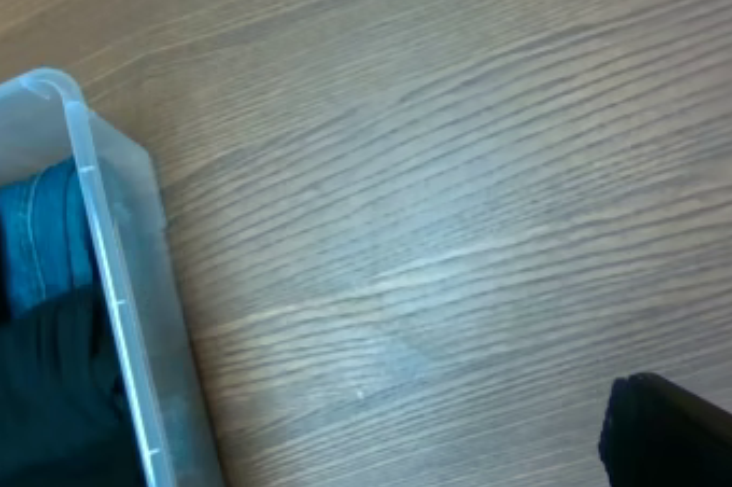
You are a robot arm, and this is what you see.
* **remaining stroke from fingertips to the blue cloth at (39, 205):** 13.5 in.
* **end effector advance needed to reach the container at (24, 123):** 14.0 in.
* **the container side relative to gripper (left/right):** Left.
* **TCP lateral offset to the blue cloth at (39, 205):** Left by 6.5 in.
* **hand lateral shift for the black cloth at (50, 470):** Left by 5.4 in.
* **the black cloth at (50, 470) along-axis distance ahead of gripper:** 8.7 in.
